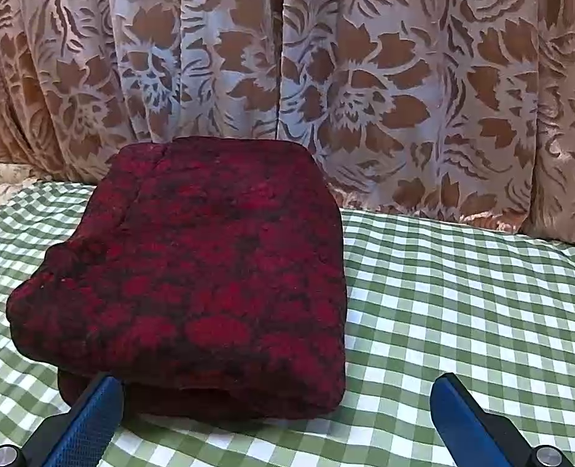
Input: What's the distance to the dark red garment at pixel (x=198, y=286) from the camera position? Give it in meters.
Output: About 0.205 meters.
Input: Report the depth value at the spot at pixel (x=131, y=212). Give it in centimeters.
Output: About 27.3 centimeters.
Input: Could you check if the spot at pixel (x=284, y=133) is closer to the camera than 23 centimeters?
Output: Nope.
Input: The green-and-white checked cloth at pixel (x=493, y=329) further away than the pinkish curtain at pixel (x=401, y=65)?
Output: Nope.
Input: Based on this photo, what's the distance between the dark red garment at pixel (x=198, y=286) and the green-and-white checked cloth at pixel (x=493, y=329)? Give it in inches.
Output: About 10.4 inches.
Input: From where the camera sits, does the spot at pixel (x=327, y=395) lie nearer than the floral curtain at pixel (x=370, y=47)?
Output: Yep.
